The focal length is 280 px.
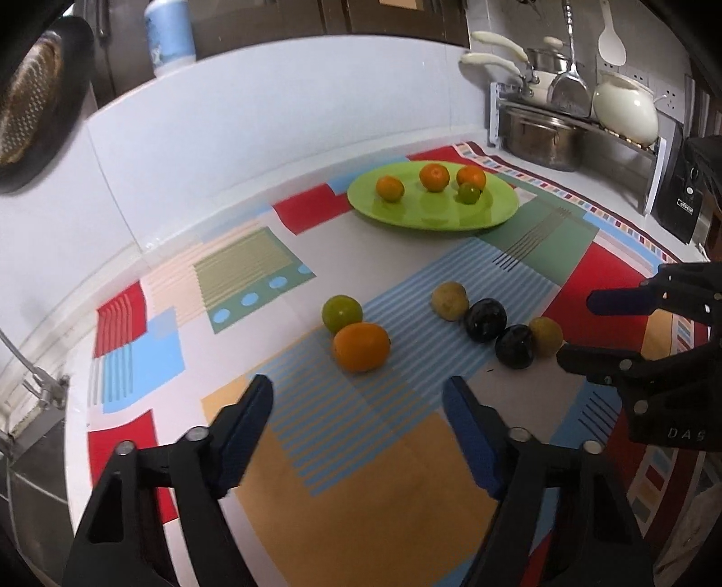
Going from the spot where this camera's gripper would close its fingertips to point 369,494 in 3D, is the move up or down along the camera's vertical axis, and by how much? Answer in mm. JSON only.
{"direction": "down", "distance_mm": 62}

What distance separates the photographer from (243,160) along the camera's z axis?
0.972 feet

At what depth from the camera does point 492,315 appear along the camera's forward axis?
0.522 ft

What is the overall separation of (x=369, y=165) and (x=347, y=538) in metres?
0.438

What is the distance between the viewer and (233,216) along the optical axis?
0.317 meters

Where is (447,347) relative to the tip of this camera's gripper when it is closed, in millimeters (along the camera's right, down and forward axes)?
(60, -8, 46)

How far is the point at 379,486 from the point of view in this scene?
0.400 ft

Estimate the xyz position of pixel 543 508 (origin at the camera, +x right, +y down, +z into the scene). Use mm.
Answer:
(99, 108, 93)

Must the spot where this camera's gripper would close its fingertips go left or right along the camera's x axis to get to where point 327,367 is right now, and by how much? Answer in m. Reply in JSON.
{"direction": "left", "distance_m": 0.020}

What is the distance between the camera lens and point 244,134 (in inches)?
10.85

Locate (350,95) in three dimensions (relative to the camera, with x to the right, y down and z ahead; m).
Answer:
(-0.011, -0.303, 0.315)

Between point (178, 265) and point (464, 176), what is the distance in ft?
1.218

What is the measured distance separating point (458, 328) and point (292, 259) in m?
0.171

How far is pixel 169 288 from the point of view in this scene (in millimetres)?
271

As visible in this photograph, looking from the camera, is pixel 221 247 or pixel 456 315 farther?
pixel 221 247

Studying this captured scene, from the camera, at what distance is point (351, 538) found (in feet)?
0.336

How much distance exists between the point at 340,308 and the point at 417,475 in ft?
0.375

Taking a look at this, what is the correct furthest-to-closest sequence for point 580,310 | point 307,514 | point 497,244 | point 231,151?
1. point 231,151
2. point 497,244
3. point 580,310
4. point 307,514

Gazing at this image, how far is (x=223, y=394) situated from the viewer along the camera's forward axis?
17.2cm

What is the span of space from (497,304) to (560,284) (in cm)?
10.0

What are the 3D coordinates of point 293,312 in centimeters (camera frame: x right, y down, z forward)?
(-5.1, 0.5, 21.8)

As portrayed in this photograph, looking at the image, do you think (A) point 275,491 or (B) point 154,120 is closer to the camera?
(A) point 275,491

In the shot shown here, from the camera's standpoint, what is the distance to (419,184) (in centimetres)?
35.1

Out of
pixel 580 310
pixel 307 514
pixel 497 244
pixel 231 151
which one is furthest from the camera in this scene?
pixel 231 151

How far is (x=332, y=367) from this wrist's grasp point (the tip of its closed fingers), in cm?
5.1

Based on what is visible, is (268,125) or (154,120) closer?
(154,120)

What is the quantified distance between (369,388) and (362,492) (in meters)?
0.064
